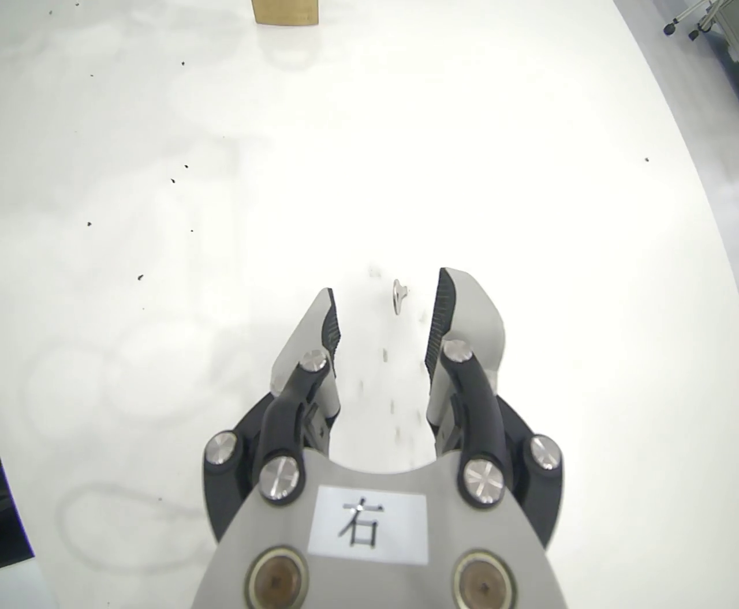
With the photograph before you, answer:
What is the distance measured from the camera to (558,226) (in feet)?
0.64

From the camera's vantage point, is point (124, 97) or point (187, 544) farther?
point (124, 97)

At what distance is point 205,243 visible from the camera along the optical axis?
0.16 metres

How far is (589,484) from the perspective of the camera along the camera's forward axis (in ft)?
0.57

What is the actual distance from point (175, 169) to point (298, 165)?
0.08m

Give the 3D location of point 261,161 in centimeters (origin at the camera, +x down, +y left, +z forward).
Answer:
(-8.4, 7.0, 17.1)

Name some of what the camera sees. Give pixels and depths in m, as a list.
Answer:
- white table [520, 172]: 0.195 m
- little metal key [398, 293]: 0.170 m

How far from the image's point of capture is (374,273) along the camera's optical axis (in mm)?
172

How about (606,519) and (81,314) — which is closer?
(81,314)

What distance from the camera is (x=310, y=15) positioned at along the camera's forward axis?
0.18 metres

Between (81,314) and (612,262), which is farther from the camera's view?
(612,262)

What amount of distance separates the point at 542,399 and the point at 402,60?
0.26 m

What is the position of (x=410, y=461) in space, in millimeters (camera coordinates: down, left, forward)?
(99, -22, 160)

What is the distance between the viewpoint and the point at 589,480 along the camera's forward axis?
0.17m

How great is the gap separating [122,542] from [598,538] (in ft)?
0.98

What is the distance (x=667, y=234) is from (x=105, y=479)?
0.42 metres

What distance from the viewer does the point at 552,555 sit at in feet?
0.54

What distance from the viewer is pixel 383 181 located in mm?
180
